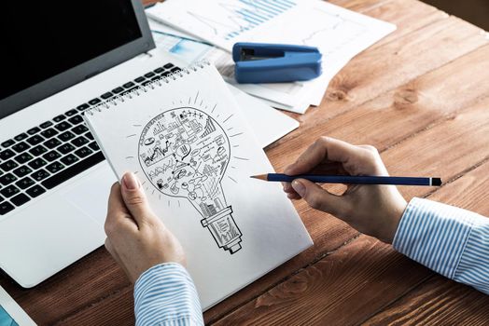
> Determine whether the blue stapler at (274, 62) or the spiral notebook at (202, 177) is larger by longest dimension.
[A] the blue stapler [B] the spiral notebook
[B]
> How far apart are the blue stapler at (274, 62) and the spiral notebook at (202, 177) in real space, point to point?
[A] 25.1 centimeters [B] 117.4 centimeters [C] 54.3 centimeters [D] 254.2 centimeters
[A]
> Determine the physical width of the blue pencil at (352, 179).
0.7 centimeters
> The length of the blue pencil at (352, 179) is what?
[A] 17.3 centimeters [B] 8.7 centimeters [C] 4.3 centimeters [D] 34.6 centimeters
[A]
